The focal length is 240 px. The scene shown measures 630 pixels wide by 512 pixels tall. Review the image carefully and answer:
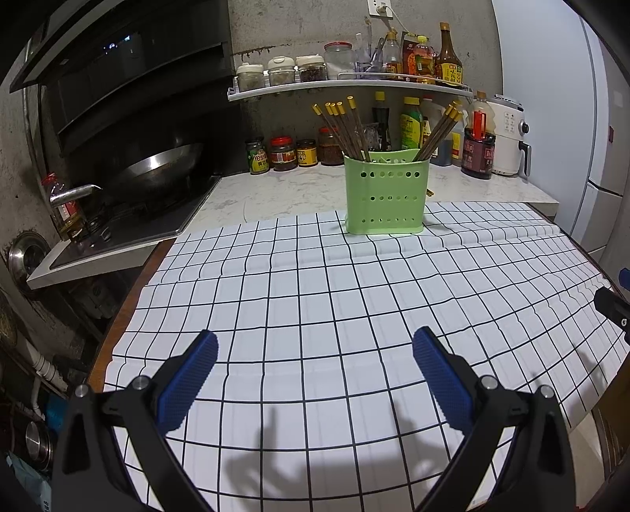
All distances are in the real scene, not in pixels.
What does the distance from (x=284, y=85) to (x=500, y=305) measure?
706mm

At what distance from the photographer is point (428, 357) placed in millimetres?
93

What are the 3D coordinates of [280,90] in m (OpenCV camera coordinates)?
(-0.095, -0.491, 0.548)

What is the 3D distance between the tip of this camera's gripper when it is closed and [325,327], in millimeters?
139

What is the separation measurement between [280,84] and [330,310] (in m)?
0.658

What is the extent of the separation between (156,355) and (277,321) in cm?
16.3

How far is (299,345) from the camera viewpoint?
249 mm

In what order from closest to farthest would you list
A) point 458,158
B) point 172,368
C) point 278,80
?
point 172,368 → point 278,80 → point 458,158

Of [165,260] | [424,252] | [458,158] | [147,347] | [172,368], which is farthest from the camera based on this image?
[458,158]

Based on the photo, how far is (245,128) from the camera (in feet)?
2.323

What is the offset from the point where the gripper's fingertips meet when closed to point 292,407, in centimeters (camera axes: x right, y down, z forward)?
(-2.0, 9.5, 6.3)

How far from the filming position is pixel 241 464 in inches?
5.87

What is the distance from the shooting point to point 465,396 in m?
0.059

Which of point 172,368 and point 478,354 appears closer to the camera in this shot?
point 172,368

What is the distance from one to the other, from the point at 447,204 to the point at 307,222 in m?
0.319

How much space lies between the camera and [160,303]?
1.027 feet

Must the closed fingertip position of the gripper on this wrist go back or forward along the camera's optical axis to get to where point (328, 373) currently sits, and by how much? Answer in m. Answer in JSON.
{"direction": "forward", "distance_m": 0.089}

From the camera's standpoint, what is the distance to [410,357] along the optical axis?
22.2 centimetres

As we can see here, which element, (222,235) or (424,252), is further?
(222,235)

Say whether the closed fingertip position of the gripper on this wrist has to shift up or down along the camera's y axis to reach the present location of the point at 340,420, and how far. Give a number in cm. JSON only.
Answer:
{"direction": "down", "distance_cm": 10.1}

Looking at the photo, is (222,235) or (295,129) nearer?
(222,235)

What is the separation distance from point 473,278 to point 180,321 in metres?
0.413

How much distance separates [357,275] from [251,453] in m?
0.250

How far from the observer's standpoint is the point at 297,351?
243 mm

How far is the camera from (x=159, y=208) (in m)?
0.595

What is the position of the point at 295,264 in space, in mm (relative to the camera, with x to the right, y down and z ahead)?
(-27, -2, 353)

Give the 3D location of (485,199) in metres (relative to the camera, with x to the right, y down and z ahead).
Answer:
(0.445, -0.172, 0.500)
